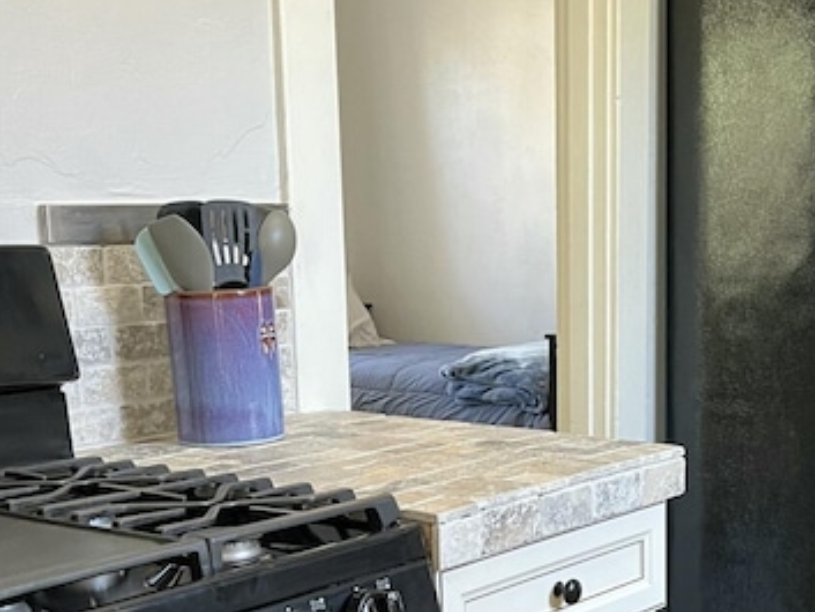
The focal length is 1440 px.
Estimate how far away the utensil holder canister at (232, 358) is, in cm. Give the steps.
Endpoints: (216, 292), (230, 448)
Physical size ≈ 20.8 cm
Apparent size = √((230 - 216)² + (448 - 292)²) = 157 px
Depth = focal length · physical size / apparent size = 1440 · 20.8 / 157 = 190.8 cm
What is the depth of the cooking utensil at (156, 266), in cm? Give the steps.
Endpoints: (140, 231), (168, 296)
Physical size ≈ 9.2 cm
Apparent size = √((168 - 140)² + (296 - 231)²) = 71 px
Depth = focal length · physical size / apparent size = 1440 · 9.2 / 71 = 186.6 cm
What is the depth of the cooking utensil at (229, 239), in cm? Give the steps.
Endpoints: (229, 200), (229, 288)
Physical size ≈ 11.6 cm
Apparent size = 288 - 200 = 88 px
Depth = focal length · physical size / apparent size = 1440 · 11.6 / 88 = 189.8 cm
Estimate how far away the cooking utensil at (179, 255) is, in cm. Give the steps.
Endpoints: (174, 214), (175, 295)
Physical size ≈ 10.5 cm
Apparent size = √((175 - 174)² + (295 - 214)²) = 81 px
Depth = focal length · physical size / apparent size = 1440 · 10.5 / 81 = 186.7 cm
